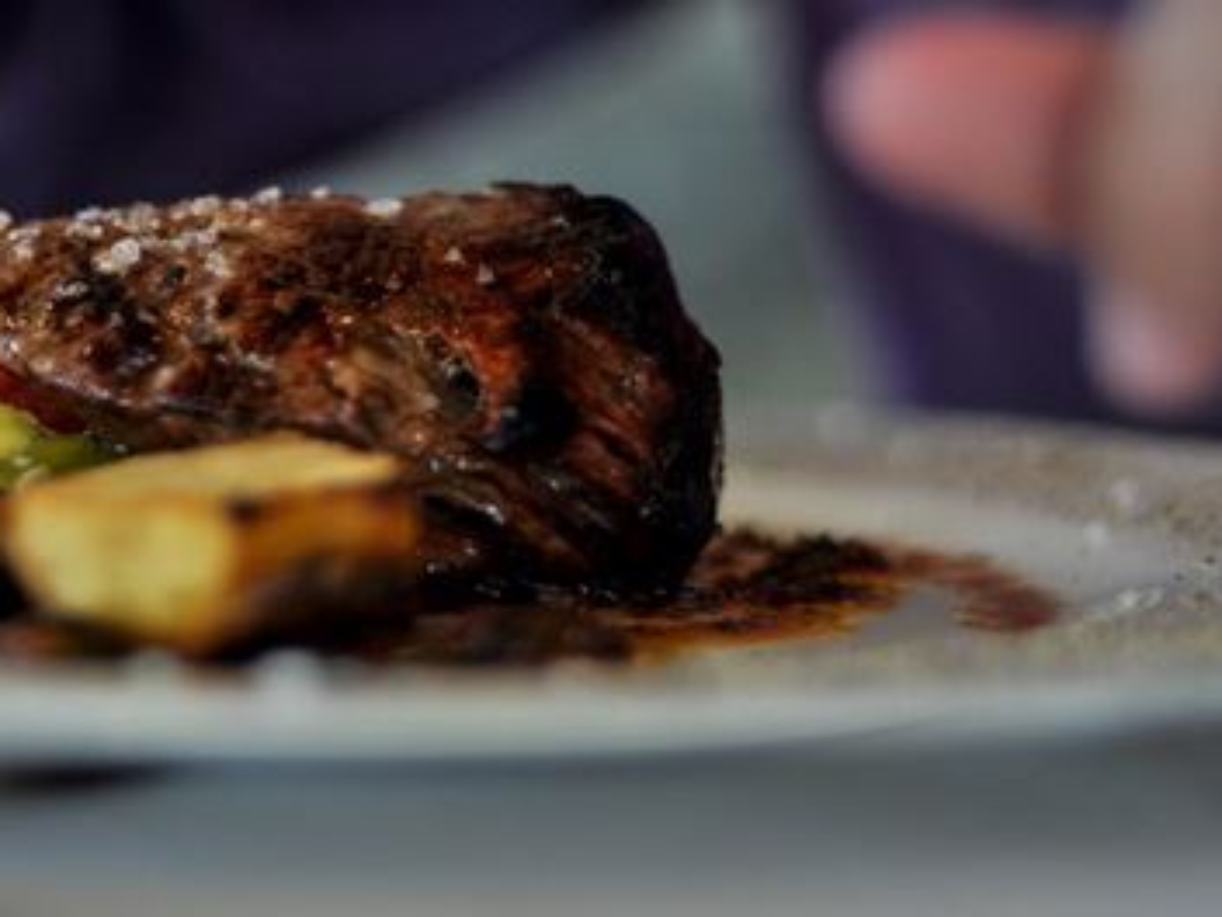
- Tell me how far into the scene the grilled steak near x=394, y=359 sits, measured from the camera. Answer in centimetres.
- Depth: 50.4 cm.
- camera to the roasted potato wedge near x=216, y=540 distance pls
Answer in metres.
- I'd say 0.433 m.
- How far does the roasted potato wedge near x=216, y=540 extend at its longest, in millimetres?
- It measures roughly 43 mm.
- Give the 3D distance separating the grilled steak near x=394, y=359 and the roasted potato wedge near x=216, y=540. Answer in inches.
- Close to 3.0 in.
